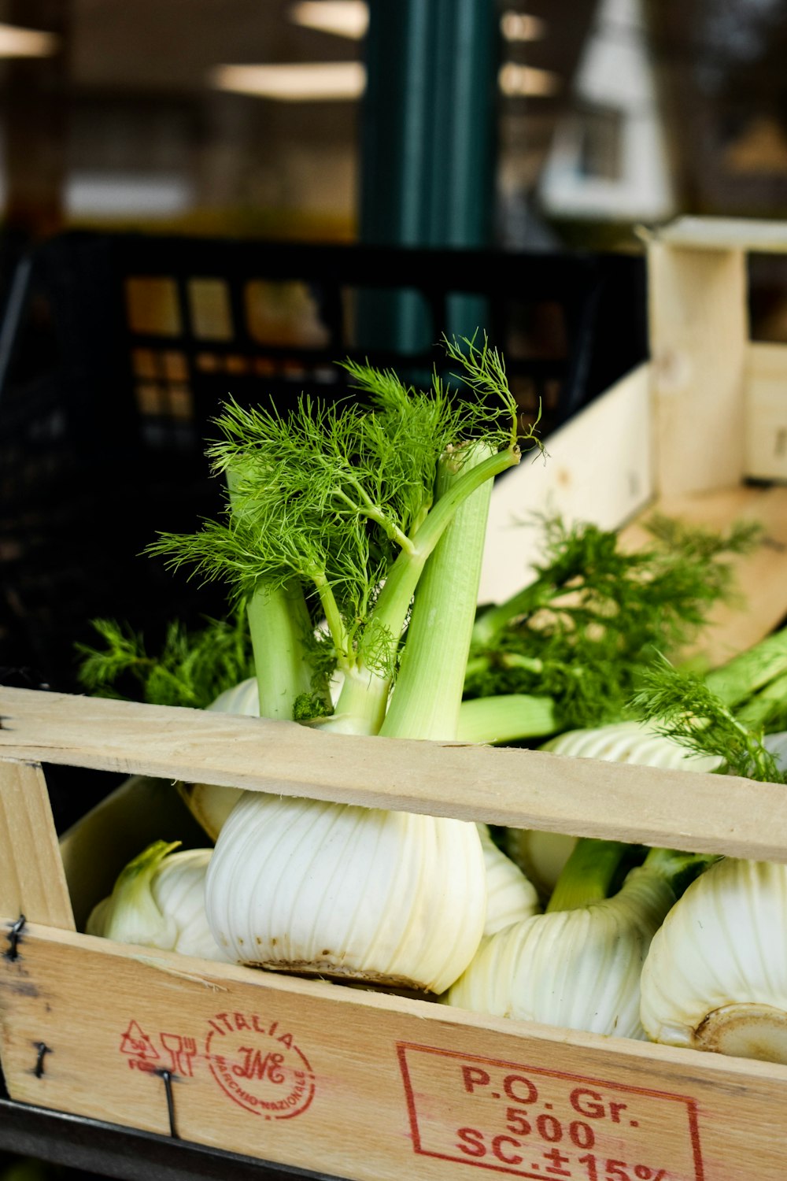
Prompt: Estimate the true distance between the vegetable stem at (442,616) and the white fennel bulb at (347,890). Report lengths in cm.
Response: Approximately 9.9 cm.

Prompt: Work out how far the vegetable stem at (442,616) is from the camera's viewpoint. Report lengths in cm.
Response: Maybe 60.1 cm.

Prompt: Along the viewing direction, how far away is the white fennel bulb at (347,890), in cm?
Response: About 55.4 cm.

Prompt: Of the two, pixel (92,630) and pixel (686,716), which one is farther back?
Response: Pixel (92,630) is farther.

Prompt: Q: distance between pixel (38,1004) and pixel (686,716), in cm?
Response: Around 23.0 cm.

